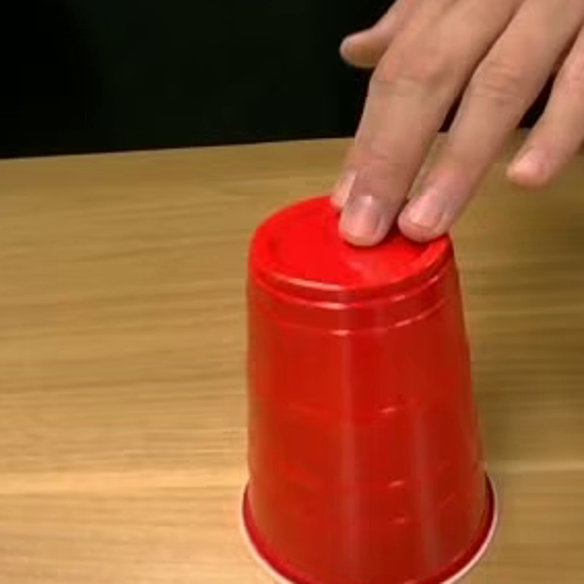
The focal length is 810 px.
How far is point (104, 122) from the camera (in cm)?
68.9
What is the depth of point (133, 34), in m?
0.648
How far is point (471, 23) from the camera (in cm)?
23.1
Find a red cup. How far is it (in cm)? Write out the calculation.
Pixel: (370, 506)
Opposite edges: (250, 401), (473, 401)
Size in pixels = 473 − 250 = 223 px
Actual size ≈ 7.0 cm
Depth = focal length × actual size ÷ size in pixels = 810 × 7.0 ÷ 223 = 25.4 cm
